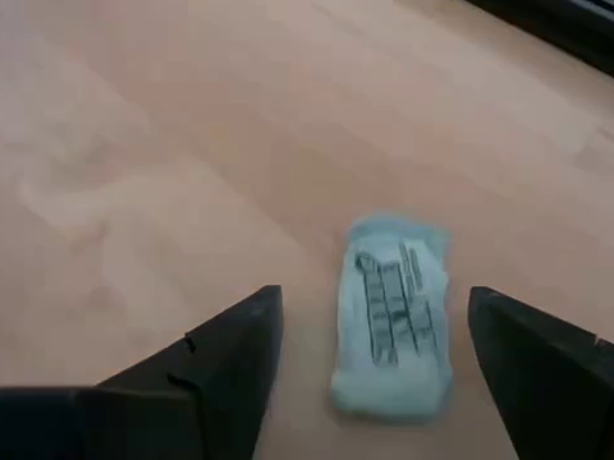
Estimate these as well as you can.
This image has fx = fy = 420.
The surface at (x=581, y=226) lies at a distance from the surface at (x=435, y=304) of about 6.1 cm.
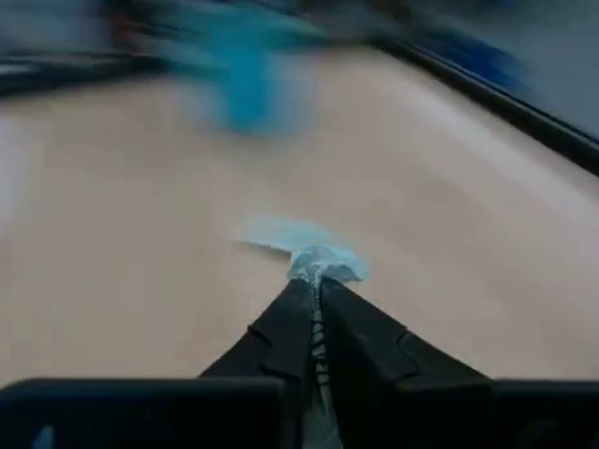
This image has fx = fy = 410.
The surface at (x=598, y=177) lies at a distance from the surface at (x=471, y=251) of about 16.3 cm.
